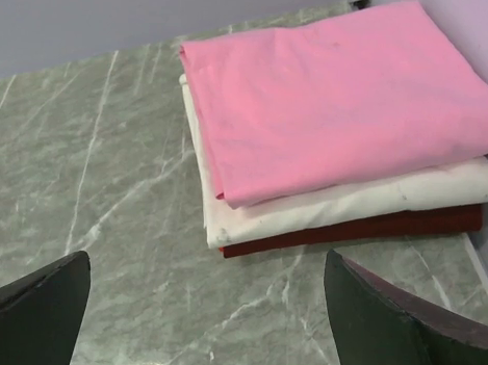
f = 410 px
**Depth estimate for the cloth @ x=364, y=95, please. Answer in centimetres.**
Around 36.9 centimetres

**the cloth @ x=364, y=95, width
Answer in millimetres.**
Around 248 millimetres

